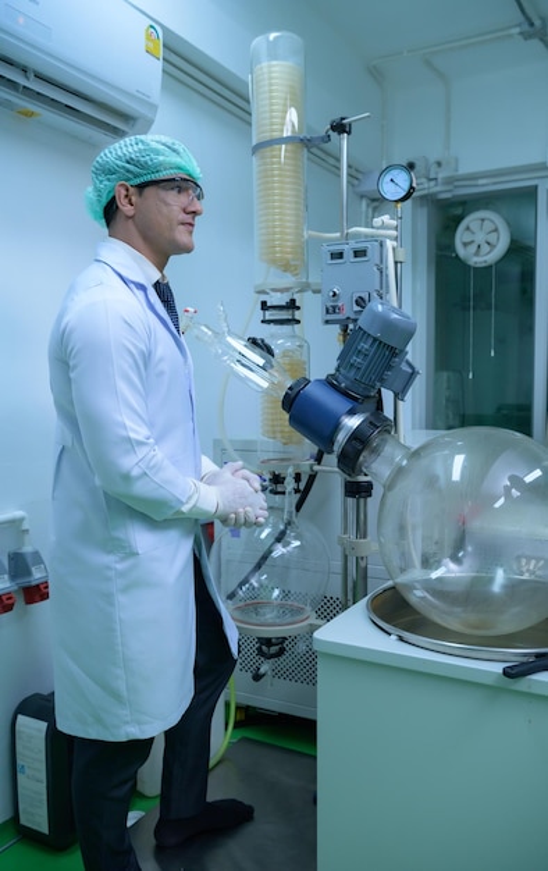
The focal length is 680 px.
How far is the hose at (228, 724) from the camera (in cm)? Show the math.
Edges: (234, 677), (212, 768)
Real span ≈ 28.8 cm
Span in pixels = √((234 - 212)² + (768 - 677)²) = 94 px
Distance = focal length · real span / span in pixels = 680 · 28.8 / 94 = 208.3 cm
